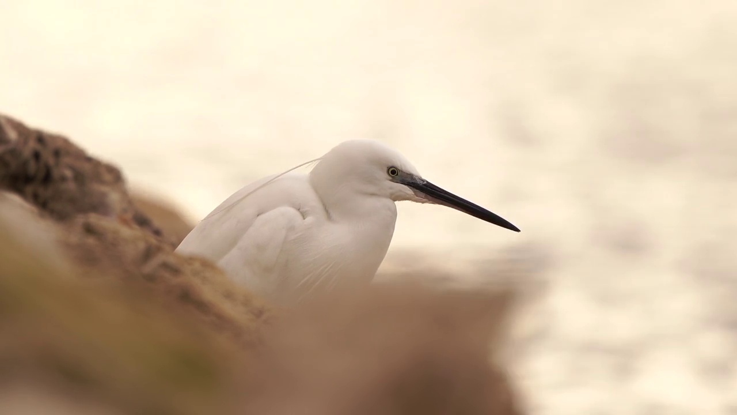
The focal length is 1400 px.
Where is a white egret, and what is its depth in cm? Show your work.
Pixel: (318, 222)
Edges: (179, 252), (483, 207)
Span in pixels = √((483 − 179)² + (252 − 207)²) = 307 px
Physical span ≈ 22.0 cm
Depth = focal length × physical span ÷ span in pixels = 1400 × 22.0 ÷ 307 = 100.3 cm
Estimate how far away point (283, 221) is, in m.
0.982
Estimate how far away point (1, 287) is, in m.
0.469
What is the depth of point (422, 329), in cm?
49.0
